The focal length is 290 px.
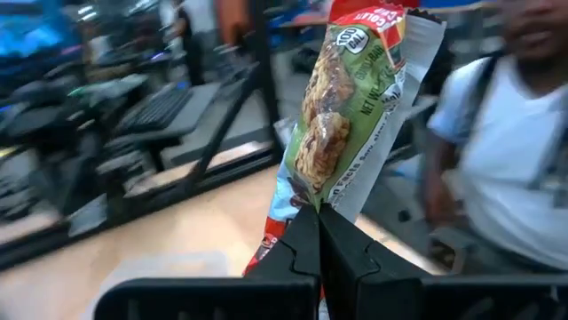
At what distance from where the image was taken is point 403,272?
59mm

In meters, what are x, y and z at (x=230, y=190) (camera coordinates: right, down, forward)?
(-0.126, 0.062, 0.643)

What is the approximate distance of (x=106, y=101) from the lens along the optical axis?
430 millimetres

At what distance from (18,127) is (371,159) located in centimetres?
42.5

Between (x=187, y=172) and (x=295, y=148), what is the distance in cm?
63.6

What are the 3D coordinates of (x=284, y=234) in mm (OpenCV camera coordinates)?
(-1, 20, 80)

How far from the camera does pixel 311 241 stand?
7.6cm

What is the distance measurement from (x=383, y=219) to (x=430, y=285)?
49.6cm

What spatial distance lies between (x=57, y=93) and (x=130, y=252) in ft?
0.902

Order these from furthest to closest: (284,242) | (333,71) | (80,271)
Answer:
(80,271) > (333,71) > (284,242)

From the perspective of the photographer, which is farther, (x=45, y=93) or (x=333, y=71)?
(x=45, y=93)

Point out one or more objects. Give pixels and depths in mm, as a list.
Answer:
- wrapper (307,197): 108 mm

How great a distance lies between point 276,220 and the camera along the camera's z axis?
11.5cm

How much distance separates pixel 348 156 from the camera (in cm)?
10.4

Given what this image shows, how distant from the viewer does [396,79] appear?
3.96 inches

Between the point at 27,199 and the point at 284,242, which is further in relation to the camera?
the point at 27,199

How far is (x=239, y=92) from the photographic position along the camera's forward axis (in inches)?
25.70

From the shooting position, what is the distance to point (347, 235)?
0.079 metres
